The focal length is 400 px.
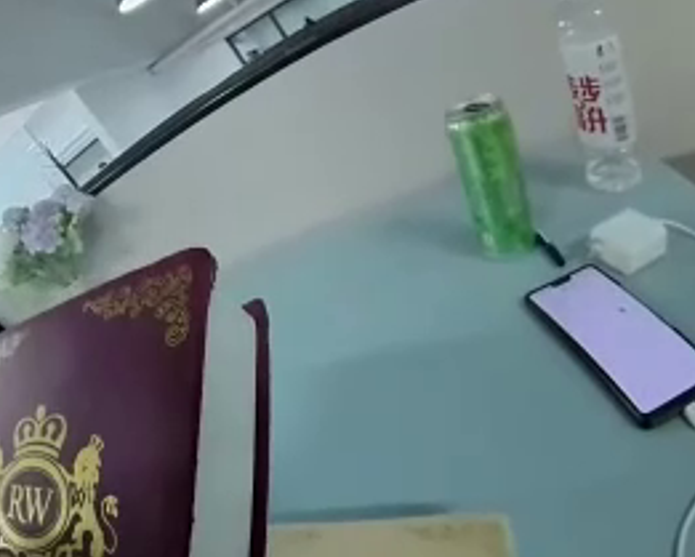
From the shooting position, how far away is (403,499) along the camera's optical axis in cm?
25.8

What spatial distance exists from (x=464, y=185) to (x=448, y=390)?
0.654 feet

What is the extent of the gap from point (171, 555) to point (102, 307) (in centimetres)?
7.7

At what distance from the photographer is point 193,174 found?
0.628m

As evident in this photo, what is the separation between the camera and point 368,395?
0.350 m

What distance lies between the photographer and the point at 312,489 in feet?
0.925

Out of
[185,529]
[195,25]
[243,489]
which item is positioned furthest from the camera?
[195,25]

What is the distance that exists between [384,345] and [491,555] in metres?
0.235

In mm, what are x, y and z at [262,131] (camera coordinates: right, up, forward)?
(-112, 219, 607)

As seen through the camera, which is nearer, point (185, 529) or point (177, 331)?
point (185, 529)

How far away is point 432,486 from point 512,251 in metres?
0.261

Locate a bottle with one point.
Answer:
(584,46)

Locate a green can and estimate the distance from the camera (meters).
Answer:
(493, 179), 0.404 meters

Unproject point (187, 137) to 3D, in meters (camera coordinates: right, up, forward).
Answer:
(-0.226, 0.228, 0.601)

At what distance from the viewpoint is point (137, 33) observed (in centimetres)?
529.1

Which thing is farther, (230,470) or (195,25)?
(195,25)

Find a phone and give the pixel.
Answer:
[619,339]

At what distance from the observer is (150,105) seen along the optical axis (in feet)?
19.113

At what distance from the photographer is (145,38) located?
557.9 cm

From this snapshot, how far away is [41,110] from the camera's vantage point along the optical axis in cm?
428.8
